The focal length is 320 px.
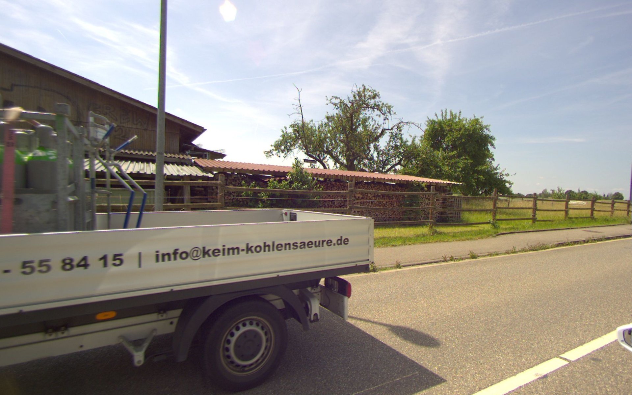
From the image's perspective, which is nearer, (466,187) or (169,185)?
(169,185)

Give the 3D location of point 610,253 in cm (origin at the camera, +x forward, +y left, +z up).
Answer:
(938, -847, -149)

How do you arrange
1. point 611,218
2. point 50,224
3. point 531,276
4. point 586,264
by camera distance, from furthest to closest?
point 611,218 > point 586,264 > point 531,276 > point 50,224

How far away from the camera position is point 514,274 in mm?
6521

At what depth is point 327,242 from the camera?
273 centimetres

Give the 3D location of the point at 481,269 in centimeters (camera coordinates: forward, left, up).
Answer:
(695, -349, -143)

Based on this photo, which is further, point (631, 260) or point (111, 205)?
point (631, 260)

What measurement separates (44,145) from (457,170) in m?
26.1

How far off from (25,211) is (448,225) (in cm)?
1535

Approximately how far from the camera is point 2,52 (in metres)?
1.71

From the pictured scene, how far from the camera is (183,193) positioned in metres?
2.66

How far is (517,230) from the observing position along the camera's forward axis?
12926mm

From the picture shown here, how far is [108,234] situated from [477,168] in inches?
1057

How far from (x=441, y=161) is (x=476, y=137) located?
528 cm

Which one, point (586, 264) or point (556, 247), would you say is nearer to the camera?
point (586, 264)

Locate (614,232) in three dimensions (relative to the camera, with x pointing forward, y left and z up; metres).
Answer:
(14.26, -13.02, -1.38)

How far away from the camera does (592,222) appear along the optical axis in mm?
17893

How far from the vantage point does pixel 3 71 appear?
67.9 inches

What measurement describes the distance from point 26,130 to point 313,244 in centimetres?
201

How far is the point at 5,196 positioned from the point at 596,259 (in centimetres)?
1126

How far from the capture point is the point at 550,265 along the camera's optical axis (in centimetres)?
755

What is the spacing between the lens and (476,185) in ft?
90.0

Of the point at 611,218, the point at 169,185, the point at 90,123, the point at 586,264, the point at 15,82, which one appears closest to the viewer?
the point at 15,82
